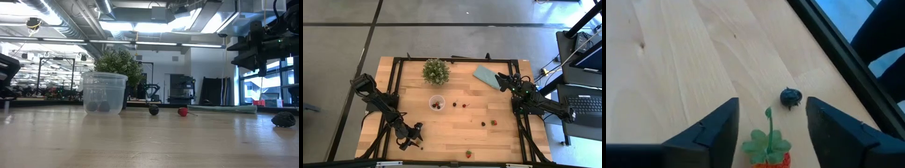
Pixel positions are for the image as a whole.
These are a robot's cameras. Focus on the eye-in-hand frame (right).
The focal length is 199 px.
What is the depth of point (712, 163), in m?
0.066
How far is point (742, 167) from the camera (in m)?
0.117
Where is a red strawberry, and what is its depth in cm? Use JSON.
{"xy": [767, 156], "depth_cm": 10.6}
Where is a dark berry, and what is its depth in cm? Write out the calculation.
Pixel: (790, 97)
Edges: (782, 91), (798, 104)
Size in the image = √((798 - 782)² + (104 - 91)²) = 21 px
True size ≈ 1.5 cm
Distance = focal length × true size / size in the image = 199 × 1.5 / 21 = 14.2 cm
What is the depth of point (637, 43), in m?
0.142
